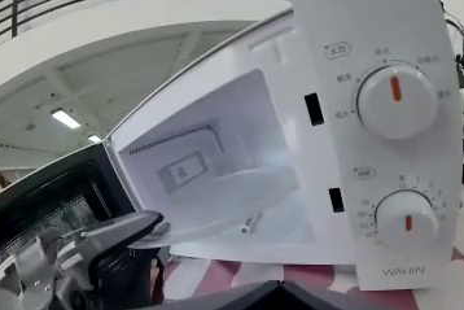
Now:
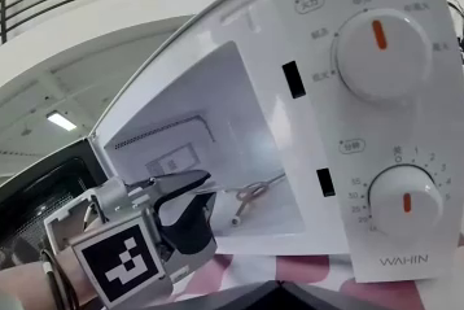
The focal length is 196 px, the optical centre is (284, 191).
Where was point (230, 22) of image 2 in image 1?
[257, 51]
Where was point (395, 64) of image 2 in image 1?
[407, 113]
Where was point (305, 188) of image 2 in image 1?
[316, 204]
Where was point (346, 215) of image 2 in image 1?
[354, 231]
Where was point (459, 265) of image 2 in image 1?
[452, 276]
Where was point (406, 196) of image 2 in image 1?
[408, 217]
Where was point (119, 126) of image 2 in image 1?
[137, 135]
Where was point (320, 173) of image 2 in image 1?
[332, 191]
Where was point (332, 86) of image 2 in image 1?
[351, 123]
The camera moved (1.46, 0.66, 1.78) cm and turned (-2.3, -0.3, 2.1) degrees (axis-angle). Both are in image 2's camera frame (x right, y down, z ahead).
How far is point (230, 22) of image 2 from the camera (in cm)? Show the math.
Same point in image 1: (257, 51)
Lens distortion: too large to triangulate
Depth ≈ 11.2 cm
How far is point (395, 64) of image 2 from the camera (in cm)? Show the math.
Same point in image 1: (407, 113)
Lens distortion: too large to triangulate
Depth ≈ 6.4 cm
